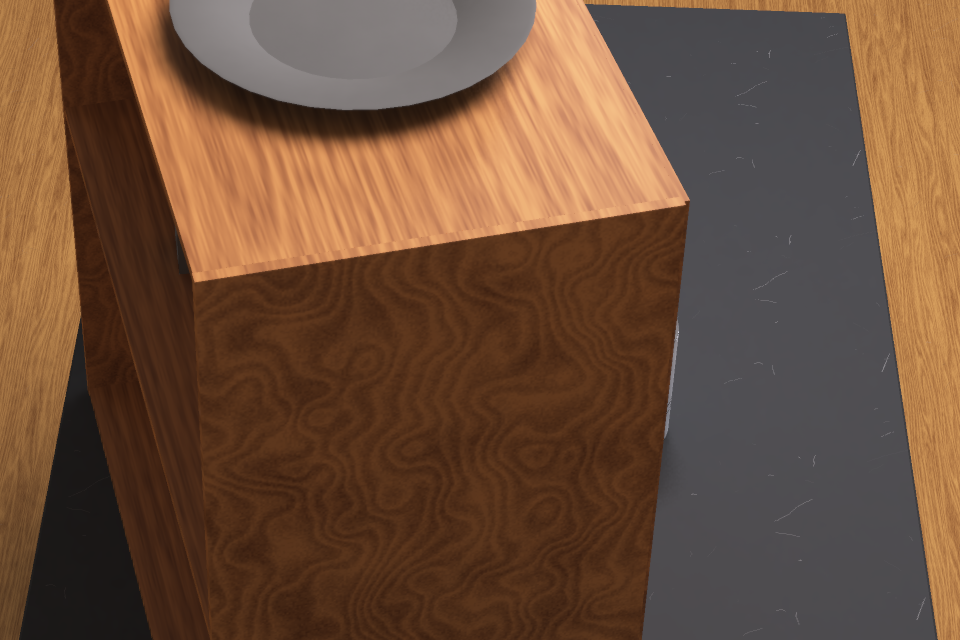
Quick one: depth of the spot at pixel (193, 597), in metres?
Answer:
1.91
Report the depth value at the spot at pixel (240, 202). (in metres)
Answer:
1.39
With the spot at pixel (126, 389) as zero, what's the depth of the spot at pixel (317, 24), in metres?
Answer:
-0.57
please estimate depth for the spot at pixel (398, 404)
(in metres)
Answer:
1.44
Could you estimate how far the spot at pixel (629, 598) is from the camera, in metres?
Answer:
1.60
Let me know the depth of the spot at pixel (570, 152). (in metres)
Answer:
1.43
